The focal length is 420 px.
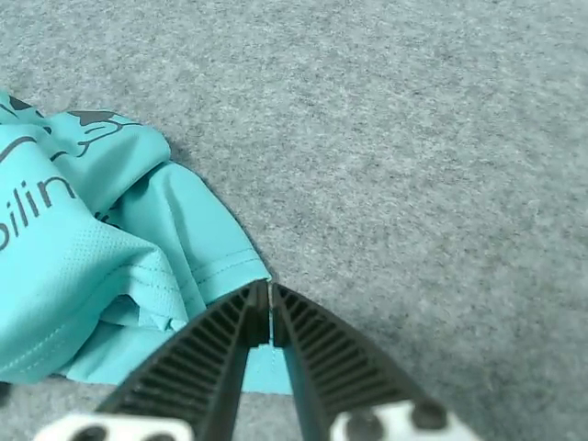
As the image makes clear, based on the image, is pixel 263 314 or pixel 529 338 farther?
pixel 529 338

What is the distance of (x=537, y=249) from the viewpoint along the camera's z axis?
0.679 feet

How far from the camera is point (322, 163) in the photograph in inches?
8.76

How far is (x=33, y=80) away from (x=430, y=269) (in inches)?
9.44

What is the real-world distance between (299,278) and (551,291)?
12.1 centimetres

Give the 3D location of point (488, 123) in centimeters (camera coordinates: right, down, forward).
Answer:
(10.8, -5.0, 22.6)

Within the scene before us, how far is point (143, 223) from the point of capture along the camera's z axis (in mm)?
193

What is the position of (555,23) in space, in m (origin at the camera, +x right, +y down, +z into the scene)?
(0.166, -0.119, 0.257)

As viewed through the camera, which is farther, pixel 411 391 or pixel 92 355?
pixel 92 355

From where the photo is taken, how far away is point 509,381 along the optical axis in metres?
0.19

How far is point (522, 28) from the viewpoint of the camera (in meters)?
0.26

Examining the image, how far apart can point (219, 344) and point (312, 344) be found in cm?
2.3

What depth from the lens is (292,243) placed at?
0.678 feet

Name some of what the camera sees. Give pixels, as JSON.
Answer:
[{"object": "crumpled teal shirt", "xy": [84, 249]}]

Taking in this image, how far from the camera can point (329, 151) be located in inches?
8.85

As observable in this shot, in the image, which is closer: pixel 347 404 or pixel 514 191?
pixel 347 404

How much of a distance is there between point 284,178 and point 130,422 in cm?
15.7

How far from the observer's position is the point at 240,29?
0.819 ft
